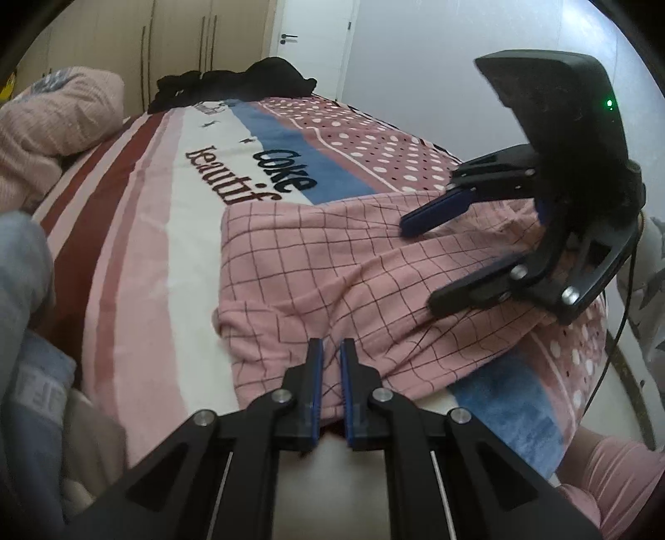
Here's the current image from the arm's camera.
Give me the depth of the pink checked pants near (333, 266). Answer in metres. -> 0.156
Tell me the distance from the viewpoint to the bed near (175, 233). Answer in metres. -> 0.198
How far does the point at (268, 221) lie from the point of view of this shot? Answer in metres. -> 0.154
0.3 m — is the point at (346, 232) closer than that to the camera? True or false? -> true
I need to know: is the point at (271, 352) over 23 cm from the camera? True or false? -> false
